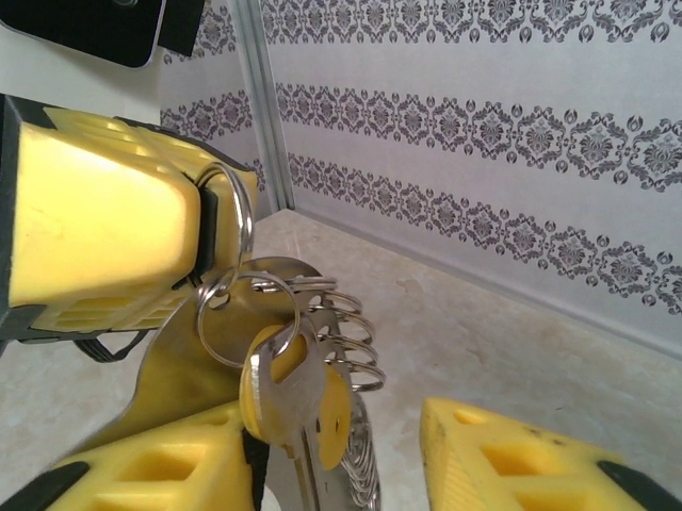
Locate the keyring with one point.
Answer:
[241,213]

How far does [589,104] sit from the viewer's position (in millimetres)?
425

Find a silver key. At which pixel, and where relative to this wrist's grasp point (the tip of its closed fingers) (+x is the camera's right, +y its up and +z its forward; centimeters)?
(279, 417), offset (-1.1, 0.8, -2.1)

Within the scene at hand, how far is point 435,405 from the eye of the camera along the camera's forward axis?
8.4cm

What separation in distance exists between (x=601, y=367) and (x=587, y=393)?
0.04 m

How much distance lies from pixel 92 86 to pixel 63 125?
0.06 m

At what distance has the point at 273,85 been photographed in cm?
78.1

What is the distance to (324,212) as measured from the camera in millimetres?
840

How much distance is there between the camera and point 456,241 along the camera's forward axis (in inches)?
24.80

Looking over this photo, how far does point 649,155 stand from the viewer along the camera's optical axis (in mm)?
408

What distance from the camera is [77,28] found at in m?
0.12

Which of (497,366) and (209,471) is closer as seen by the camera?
(209,471)

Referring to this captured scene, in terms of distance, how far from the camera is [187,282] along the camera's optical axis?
0.08 metres

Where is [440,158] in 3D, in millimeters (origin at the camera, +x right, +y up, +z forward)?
(139, 143, 587)

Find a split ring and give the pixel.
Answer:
(243,279)

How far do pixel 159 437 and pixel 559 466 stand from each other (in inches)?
2.58

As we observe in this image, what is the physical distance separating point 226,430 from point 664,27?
18.74 inches

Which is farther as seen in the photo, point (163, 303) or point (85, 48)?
point (85, 48)

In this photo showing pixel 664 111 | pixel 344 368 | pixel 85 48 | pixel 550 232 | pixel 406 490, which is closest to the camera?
pixel 344 368

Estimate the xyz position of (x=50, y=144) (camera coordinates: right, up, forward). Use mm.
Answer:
(-52, 21, 74)
